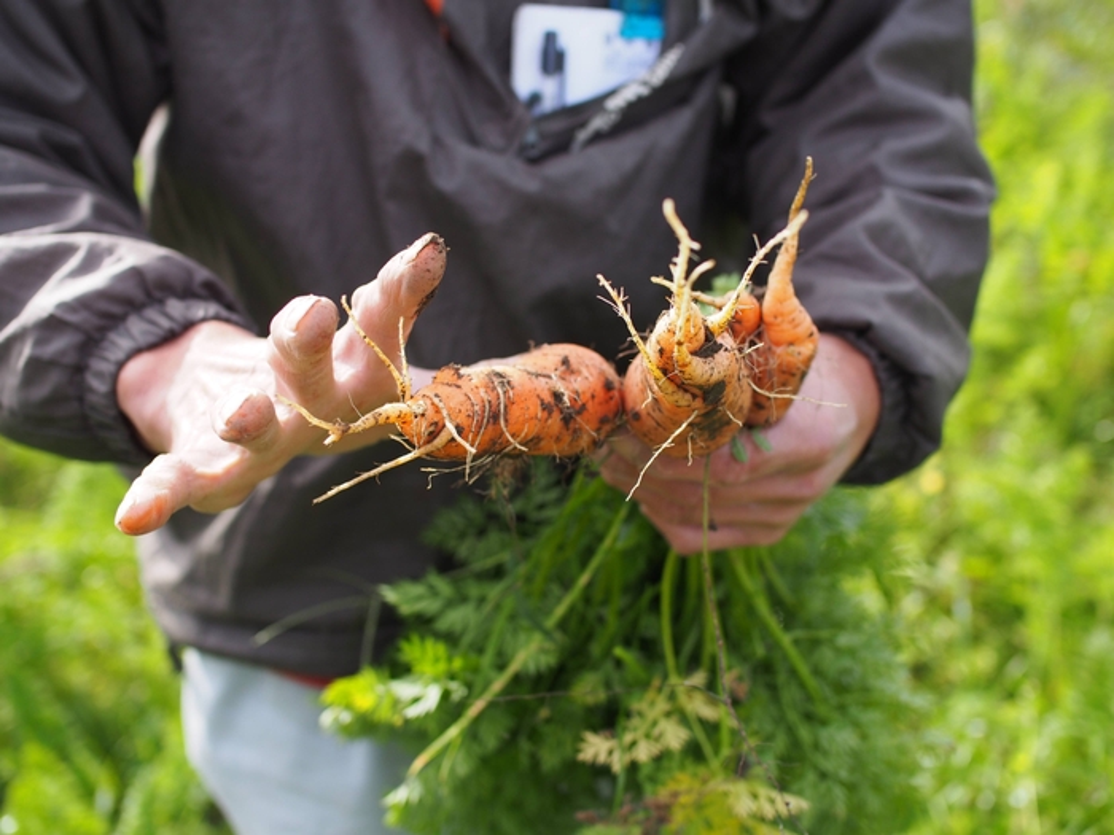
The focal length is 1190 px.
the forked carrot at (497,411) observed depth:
48.9 cm
